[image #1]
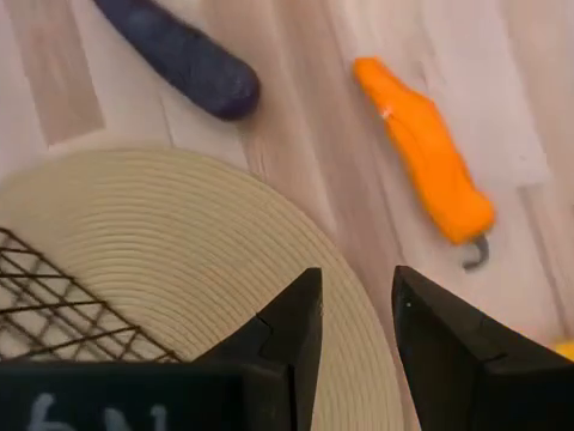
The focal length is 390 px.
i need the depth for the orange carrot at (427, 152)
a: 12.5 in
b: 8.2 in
b
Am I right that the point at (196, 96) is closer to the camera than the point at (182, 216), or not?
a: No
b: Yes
b
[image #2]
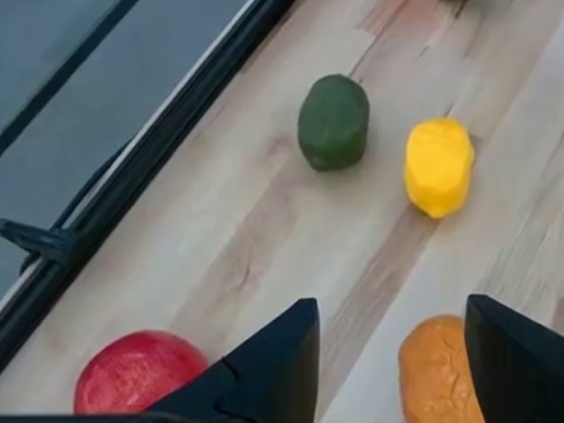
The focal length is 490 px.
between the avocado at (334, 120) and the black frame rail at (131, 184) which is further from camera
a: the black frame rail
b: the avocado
a
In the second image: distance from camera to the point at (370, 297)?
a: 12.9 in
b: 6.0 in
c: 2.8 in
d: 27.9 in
a
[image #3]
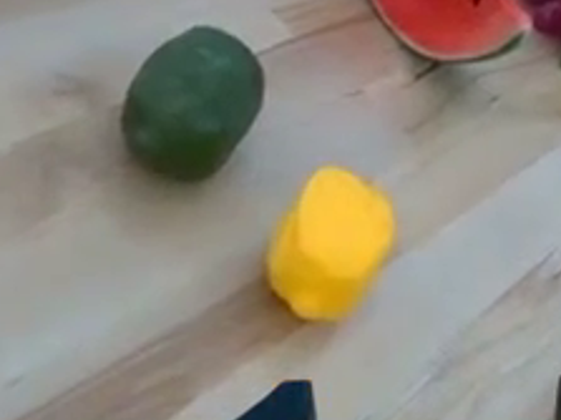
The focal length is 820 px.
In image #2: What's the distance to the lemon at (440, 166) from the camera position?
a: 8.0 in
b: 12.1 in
b
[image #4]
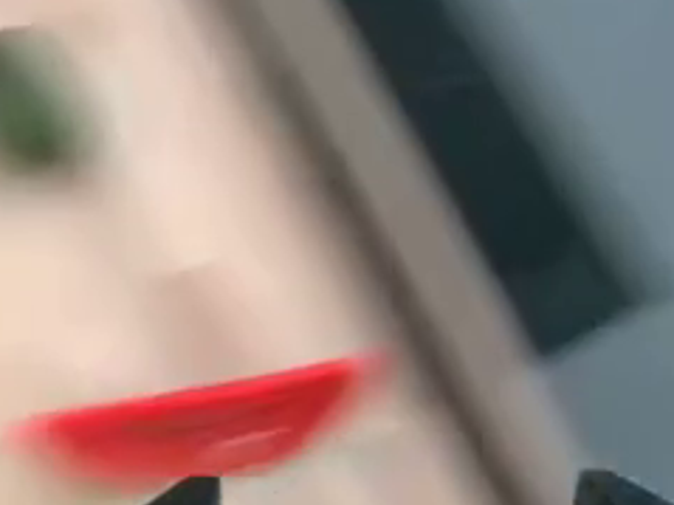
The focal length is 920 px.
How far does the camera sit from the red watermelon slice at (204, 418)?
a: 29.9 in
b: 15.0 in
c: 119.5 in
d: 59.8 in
b
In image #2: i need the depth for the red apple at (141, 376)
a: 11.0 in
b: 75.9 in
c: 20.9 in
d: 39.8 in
a
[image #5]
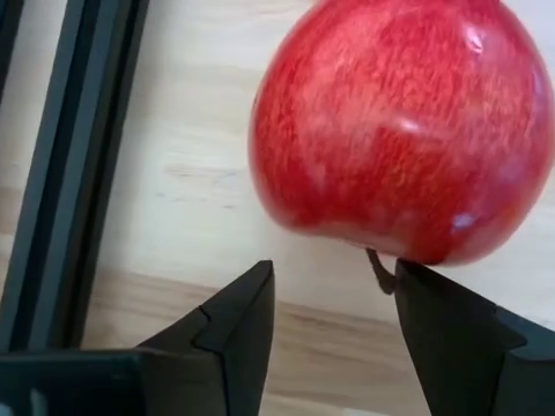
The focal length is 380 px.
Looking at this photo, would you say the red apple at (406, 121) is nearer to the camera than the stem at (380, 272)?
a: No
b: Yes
b
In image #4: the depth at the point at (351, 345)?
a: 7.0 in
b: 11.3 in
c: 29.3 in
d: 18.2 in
d
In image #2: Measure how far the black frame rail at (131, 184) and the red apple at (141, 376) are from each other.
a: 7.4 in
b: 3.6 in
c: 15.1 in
a
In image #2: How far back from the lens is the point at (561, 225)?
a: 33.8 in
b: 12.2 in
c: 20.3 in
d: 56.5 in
b
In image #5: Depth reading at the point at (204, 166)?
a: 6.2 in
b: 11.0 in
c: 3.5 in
a
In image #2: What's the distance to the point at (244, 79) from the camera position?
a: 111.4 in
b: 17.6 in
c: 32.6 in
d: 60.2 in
b
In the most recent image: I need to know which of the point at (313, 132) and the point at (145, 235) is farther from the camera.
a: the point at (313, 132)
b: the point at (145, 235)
b
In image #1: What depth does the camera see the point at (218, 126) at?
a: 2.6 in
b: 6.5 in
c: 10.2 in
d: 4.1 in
c
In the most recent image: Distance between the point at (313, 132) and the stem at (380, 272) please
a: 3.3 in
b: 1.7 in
a
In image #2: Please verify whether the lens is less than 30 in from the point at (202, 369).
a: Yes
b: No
a
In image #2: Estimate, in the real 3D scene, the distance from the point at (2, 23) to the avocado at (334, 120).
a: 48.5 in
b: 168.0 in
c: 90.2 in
c
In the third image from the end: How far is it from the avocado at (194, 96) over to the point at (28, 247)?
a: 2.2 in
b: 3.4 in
b
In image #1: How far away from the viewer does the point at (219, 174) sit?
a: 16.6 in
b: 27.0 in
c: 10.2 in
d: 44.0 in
c
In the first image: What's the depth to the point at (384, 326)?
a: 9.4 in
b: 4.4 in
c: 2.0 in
a
